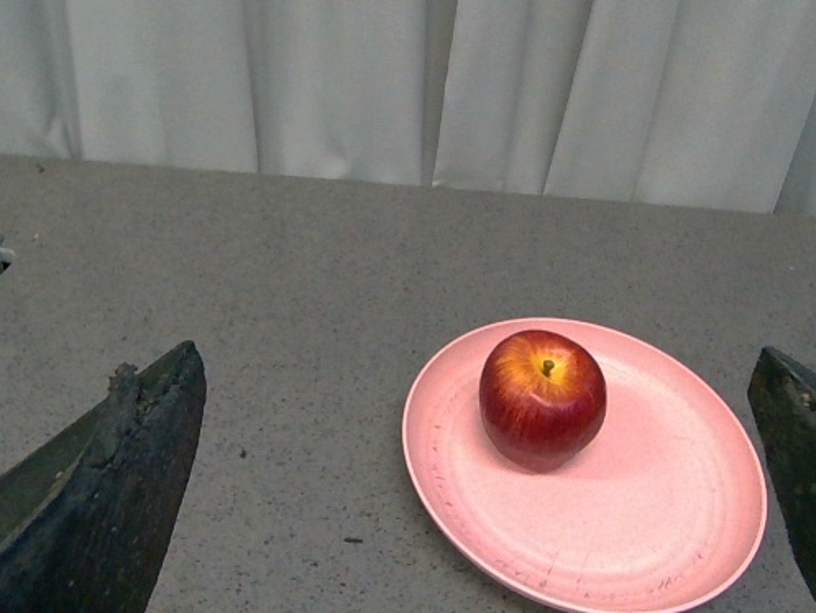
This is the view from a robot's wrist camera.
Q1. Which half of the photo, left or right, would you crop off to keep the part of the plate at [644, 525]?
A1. Left

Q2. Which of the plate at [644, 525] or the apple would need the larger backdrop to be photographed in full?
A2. The plate

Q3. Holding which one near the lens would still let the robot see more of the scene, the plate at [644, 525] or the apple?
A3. The apple

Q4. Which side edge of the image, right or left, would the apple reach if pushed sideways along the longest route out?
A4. Left

